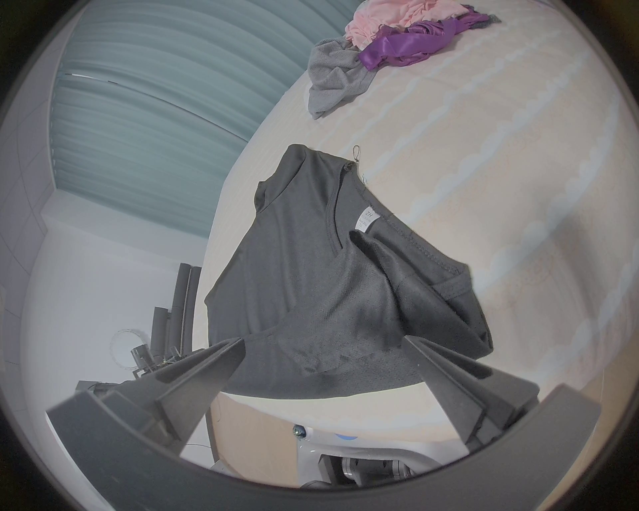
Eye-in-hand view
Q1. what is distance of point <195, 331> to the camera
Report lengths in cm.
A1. Point <195, 331> sits about 67.2 centimetres away.

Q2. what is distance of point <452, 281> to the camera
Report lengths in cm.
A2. Point <452, 281> sits about 9.6 centimetres away.

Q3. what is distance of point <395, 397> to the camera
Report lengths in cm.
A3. Point <395, 397> sits about 10.4 centimetres away.

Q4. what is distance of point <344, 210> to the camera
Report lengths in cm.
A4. Point <344, 210> sits about 19.4 centimetres away.

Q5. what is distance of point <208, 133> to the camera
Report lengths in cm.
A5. Point <208, 133> sits about 116.2 centimetres away.

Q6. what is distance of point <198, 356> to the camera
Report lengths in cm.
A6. Point <198, 356> sits about 6.0 centimetres away.

